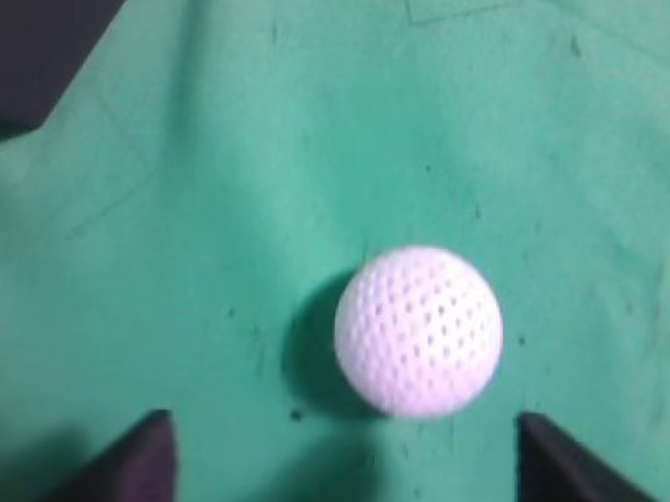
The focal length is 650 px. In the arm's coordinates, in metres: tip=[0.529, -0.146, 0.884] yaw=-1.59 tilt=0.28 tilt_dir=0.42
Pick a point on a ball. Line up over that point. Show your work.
Ball: at (418, 328)
Where the gripper would land: (352, 357)
Gap right in the picture ≈ 0.015 m
Gap up in the picture ≈ 0.009 m
Picture right, in the arm's axes = (cos(yaw), sin(yaw)) = (cos(-1.59), sin(-1.59)) = (-0.019, -1.000)
Picture up, in the arm's axes = (-sin(yaw), cos(yaw)) = (1.000, -0.019)
Move = gap right × picture right + gap up × picture up = 0.015 × (-0.019, -1.000) + 0.009 × (1.000, -0.019) = (0.009, -0.015) m
New position = tip + move = (0.529, -0.146) + (0.009, -0.015) = (0.538, -0.161) m
Distance to move = √(0.009² + (-0.015)²) = 0.017 m
Lined up to begin with (within 0.02 m)? 0.017 < 0.02, so yes
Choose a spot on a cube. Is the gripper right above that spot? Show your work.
Cube: at (13, 37)
Where the gripper would land: (352, 357)
Gap right in the picture ≈ -0.074 m
Gap up in the picture ≈ 0.072 m
Picture right, in the arm's axes = (cos(yaw), sin(yaw)) = (cos(-1.59), sin(-1.59)) = (-0.019, -1.000)
Picture up, in the arm's axes = (-sin(yaw), cos(yaw)) = (1.000, -0.019)
Move = gap right × picture right + gap up × picture up = -0.074 × (-0.019, -1.000) + 0.072 × (1.000, -0.019) = (0.073, 0.073) m
New position = tip + move = (0.529, -0.146) + (0.073, 0.073) = (0.602, -0.073) m
Distance to move = √(0.073² + 0.073²) = 0.103 m
Lined up (within 0.02 m)? 0.103 ≥ 0.02, so no
